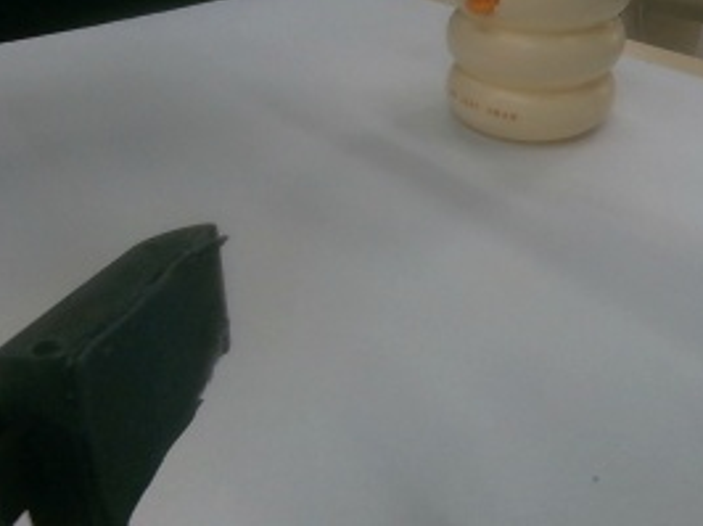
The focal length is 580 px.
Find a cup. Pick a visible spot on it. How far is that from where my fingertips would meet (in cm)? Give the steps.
Where the fingertips would meet: pixel (475, 242), depth ≈ 11.2 cm
Cup: pixel (540, 35), depth ≈ 29.5 cm
Ahead = object depth − fingertip depth = 29.5 − 11.2 = 18.3 cm
Right of the fingertips ≈ 4.8 cm
Down from the fingertips ≈ -9.5 cm
Total distance = √(ahead² + right² + down²) = √(18.3² + 4.8² + (-9.5)²) = 21.2 cm
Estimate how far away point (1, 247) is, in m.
0.255
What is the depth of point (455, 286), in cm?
23.5
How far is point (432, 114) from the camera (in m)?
0.363
